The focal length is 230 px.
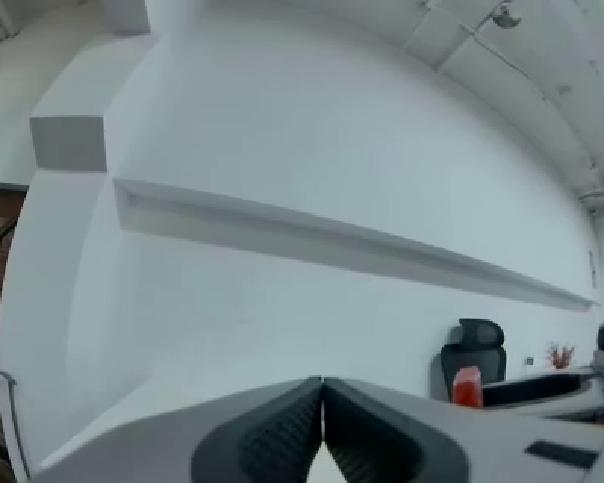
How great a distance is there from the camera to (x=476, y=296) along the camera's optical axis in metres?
1.168

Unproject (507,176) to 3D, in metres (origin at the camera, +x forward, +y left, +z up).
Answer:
(1.375, -1.598, 0.565)

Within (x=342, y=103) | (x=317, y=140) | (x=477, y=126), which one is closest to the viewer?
(x=317, y=140)

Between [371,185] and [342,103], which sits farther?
[342,103]

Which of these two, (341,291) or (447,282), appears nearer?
(341,291)

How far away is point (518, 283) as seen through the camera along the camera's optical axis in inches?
51.50

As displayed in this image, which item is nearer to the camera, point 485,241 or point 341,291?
point 341,291

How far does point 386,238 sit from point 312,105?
72.5cm

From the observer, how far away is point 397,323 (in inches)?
39.32

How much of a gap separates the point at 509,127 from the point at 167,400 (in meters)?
3.207

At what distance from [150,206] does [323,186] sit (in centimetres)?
72.4

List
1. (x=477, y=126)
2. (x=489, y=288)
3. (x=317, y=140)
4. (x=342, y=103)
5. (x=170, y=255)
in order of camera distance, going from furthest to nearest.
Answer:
(x=477, y=126)
(x=489, y=288)
(x=342, y=103)
(x=317, y=140)
(x=170, y=255)

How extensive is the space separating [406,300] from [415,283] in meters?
0.109

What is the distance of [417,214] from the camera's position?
3.278ft

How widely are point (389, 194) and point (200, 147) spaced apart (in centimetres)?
81.6

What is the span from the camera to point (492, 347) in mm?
946

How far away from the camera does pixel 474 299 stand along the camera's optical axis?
115.9 cm

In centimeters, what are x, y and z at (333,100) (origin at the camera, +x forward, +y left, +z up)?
(106.9, -14.7, 71.7)

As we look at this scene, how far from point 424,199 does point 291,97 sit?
0.810 meters

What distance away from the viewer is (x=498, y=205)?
1.227 metres

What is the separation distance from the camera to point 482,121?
1485mm

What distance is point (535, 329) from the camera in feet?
4.181

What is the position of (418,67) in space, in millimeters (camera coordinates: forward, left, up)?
(1426, -854, 1380)
